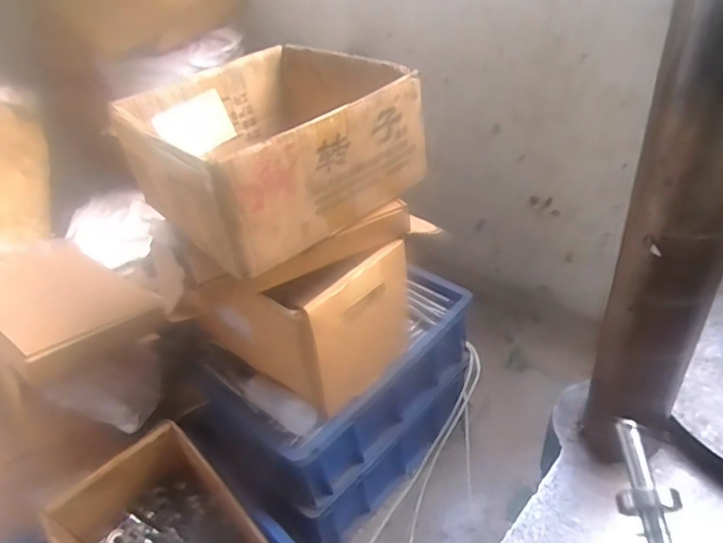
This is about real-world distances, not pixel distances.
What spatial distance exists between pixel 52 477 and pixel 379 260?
1.874 feet

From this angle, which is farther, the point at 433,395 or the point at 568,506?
the point at 433,395

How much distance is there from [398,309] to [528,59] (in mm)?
559

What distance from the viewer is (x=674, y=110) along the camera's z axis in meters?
0.290

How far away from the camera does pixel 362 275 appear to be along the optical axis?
642mm

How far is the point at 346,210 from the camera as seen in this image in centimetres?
61.9

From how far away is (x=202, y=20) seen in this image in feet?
4.390

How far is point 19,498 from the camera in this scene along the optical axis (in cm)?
75.1

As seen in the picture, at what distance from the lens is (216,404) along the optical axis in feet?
3.096

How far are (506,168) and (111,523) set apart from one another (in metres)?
0.946

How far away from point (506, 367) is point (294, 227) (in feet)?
2.263

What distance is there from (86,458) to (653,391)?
0.743m

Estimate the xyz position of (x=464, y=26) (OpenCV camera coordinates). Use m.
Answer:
(0.194, -0.463, 0.997)

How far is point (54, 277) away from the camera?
2.858 feet

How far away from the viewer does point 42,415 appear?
0.729m

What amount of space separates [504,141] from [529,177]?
0.294ft

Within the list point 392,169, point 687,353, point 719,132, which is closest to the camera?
point 719,132

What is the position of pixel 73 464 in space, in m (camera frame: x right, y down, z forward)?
(-0.417, 0.280, 0.765)

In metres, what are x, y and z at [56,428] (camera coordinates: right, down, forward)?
(-0.437, 0.225, 0.757)

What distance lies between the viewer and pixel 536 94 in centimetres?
99.8

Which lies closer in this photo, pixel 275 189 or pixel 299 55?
pixel 275 189

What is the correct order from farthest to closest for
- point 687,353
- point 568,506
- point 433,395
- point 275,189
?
point 433,395, point 275,189, point 568,506, point 687,353
